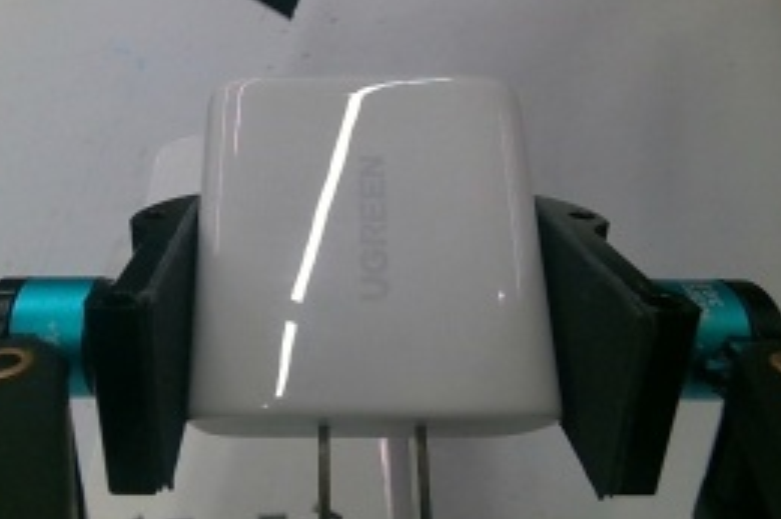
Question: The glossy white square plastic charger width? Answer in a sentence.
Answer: For the glossy white square plastic charger, the width is 4.8 centimetres.

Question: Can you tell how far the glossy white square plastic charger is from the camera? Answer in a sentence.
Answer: The glossy white square plastic charger appears at a camera distance of 8.9 centimetres.

